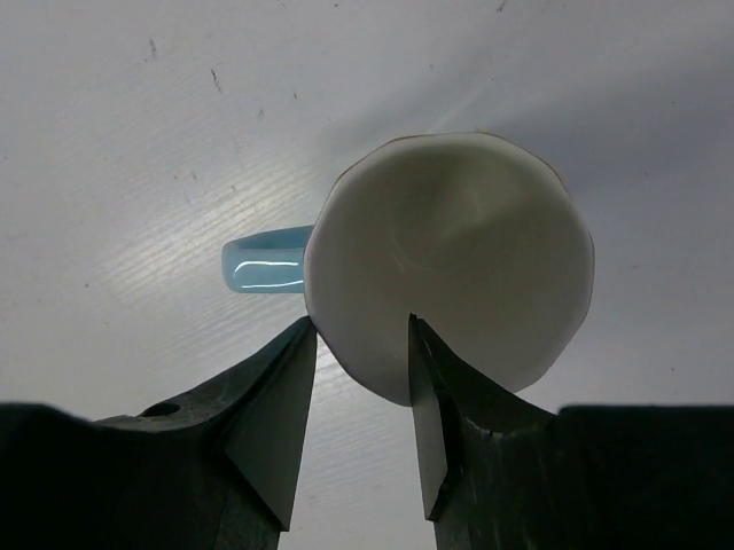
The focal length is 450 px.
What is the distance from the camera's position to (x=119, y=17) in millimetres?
229

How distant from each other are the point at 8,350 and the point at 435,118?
0.299 meters

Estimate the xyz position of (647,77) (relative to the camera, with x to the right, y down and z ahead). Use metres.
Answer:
(0.128, -0.092, 0.211)

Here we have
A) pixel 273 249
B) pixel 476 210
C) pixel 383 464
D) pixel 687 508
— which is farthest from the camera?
pixel 383 464

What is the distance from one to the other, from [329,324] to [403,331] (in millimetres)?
41

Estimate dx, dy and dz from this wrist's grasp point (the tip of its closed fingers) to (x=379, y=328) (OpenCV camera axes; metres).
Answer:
(0.006, 0.002, 0.013)

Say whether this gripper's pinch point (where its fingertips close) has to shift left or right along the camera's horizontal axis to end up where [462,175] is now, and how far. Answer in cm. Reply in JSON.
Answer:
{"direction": "right", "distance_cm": 4.4}

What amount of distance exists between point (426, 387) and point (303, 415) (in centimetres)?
4.5

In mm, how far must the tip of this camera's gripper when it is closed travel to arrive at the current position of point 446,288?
72

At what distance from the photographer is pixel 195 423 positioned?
6.4 cm

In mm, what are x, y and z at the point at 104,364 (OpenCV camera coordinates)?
(-170, 58, 279)

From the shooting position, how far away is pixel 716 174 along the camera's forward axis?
21.7 cm

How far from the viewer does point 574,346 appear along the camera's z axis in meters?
0.244

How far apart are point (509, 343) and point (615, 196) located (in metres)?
0.122

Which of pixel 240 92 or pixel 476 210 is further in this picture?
pixel 240 92

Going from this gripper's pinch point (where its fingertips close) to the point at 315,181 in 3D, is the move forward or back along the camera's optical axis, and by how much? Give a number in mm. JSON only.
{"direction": "forward", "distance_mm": 89}

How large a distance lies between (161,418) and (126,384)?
0.249 m

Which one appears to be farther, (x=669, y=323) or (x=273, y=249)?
(x=669, y=323)

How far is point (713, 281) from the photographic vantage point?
22.8 cm

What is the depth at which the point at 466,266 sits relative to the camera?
0.211m

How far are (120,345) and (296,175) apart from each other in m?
0.154

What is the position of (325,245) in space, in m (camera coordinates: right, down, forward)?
(-0.016, -0.008, 0.138)

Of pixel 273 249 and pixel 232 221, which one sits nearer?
pixel 273 249

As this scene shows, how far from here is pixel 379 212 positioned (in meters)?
0.203

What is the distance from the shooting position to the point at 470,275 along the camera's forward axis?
0.206m

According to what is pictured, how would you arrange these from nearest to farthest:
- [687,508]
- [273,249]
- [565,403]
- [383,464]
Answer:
[687,508] < [273,249] < [565,403] < [383,464]

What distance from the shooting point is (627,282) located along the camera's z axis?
0.233 metres
